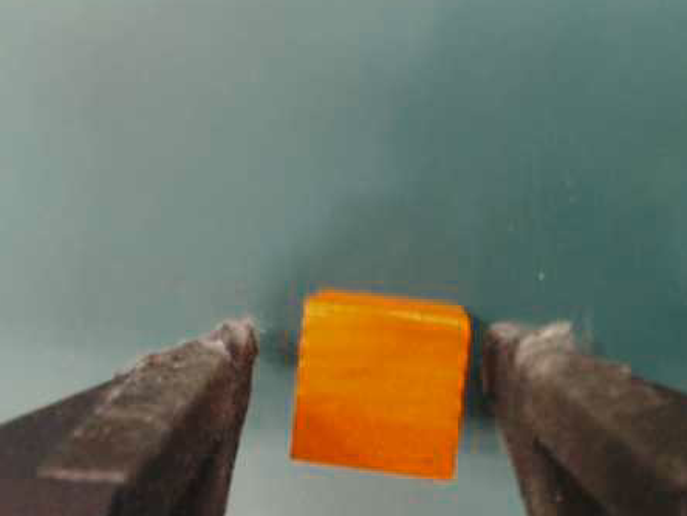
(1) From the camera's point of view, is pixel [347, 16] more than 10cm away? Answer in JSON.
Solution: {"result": true}
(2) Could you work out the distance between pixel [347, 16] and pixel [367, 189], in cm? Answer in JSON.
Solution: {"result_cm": 2.7}
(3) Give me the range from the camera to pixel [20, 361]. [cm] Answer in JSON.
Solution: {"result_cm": 17.1}
